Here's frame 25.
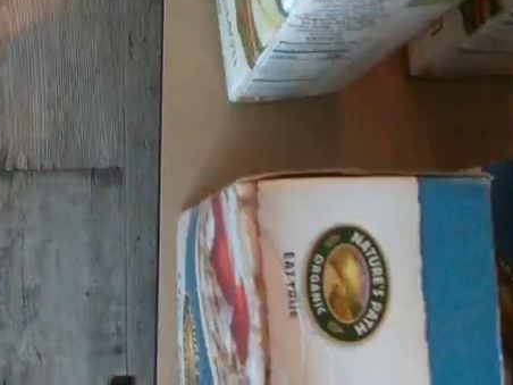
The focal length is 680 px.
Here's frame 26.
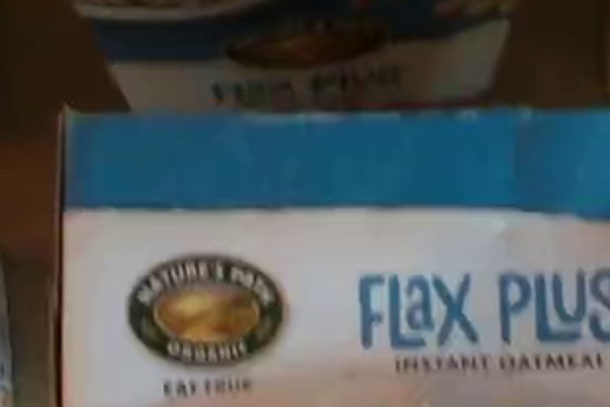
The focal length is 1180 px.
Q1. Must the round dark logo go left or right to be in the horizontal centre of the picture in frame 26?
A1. Right

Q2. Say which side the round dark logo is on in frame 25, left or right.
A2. Right

